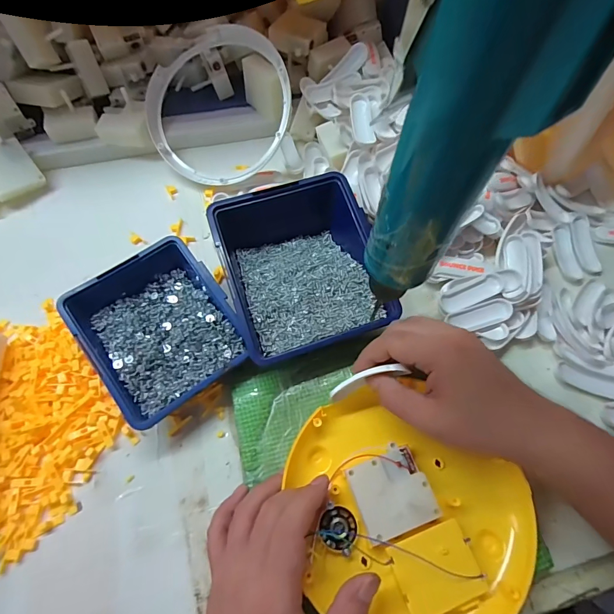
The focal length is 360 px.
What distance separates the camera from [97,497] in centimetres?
30.7

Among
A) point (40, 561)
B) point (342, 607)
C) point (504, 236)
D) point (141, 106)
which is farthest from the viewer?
point (141, 106)

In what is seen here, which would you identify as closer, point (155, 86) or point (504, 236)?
point (504, 236)

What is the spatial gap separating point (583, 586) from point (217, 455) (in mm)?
315

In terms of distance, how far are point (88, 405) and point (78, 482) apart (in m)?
0.063

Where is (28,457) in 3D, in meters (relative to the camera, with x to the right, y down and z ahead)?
(-0.237, 0.128, 0.310)

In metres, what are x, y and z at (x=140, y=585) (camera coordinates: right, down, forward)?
(-0.129, 0.216, 0.283)

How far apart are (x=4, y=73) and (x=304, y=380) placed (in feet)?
1.624

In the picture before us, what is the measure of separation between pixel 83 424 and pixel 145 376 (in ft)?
0.235

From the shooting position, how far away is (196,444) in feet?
1.075

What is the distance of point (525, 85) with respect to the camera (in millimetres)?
85

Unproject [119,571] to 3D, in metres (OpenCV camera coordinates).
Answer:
(-0.147, 0.206, 0.285)

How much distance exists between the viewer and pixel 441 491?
11.60 inches

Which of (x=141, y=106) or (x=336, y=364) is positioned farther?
(x=141, y=106)

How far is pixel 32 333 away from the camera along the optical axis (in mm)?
362

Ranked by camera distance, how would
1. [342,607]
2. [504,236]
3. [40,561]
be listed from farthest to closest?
[504,236] > [40,561] > [342,607]

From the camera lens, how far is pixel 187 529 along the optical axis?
29.8 centimetres

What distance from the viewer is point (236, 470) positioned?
321 millimetres

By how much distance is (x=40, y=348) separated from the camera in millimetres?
350

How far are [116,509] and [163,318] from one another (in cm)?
16.4

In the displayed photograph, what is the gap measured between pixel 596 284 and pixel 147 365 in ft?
1.549

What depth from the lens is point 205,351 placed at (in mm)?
330

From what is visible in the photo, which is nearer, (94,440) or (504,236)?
(94,440)
